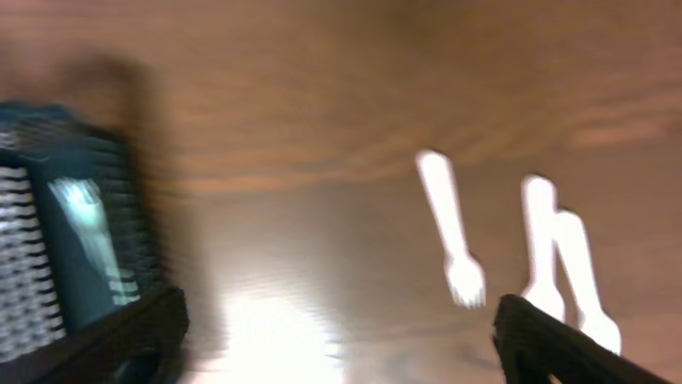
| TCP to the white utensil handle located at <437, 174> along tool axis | 250 millimeters. |
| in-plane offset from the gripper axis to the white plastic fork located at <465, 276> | 127 millimeters to the right, 152 millimeters down. |
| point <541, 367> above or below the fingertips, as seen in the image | Below. |
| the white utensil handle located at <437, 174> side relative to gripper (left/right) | Right. |
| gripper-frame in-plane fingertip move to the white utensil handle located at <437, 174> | 98 millimeters to the right, 57 millimeters down. |
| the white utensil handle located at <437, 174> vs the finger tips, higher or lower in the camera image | Higher. |
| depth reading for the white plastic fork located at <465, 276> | 347 millimeters. |
